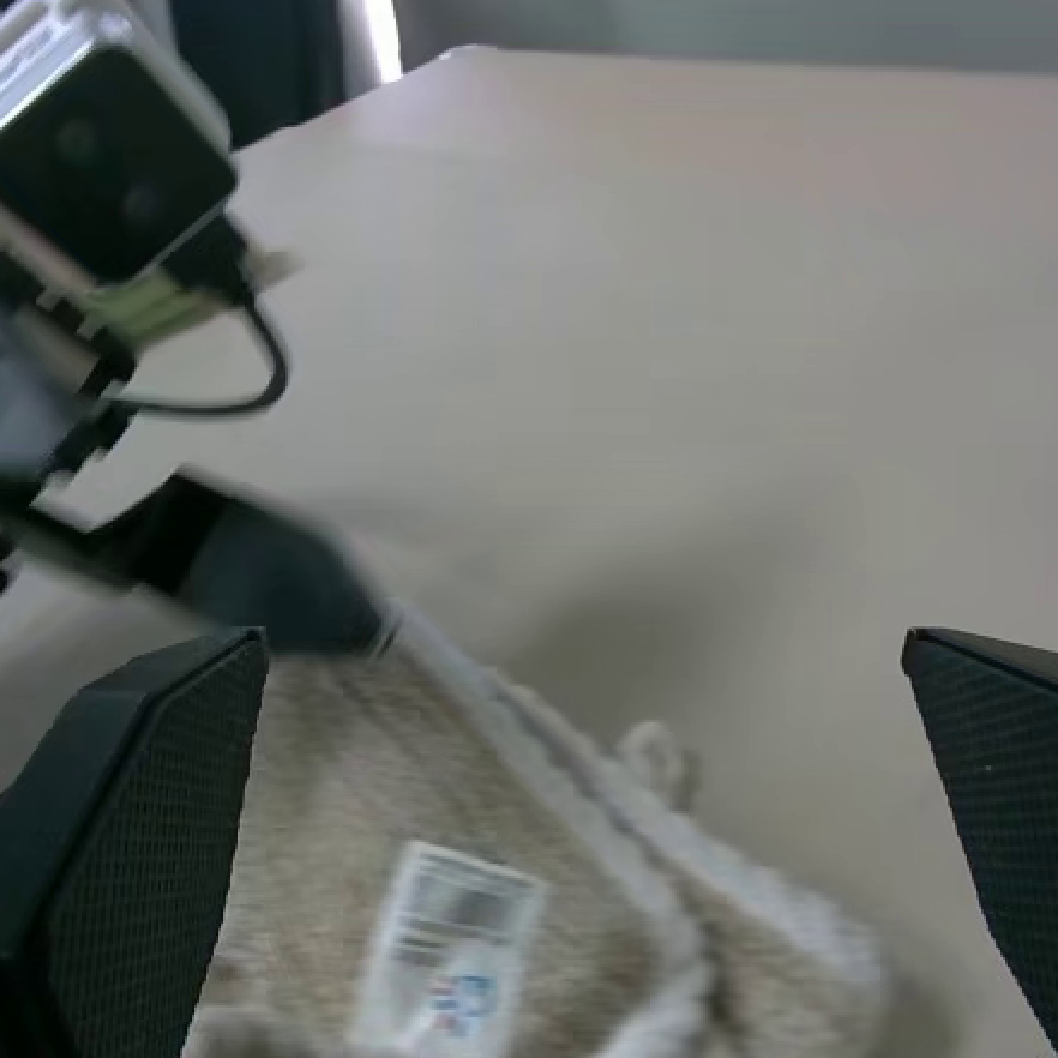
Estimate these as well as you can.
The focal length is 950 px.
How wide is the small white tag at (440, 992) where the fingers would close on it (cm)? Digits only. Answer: 3.3
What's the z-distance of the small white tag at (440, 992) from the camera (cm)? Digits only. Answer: 19.3
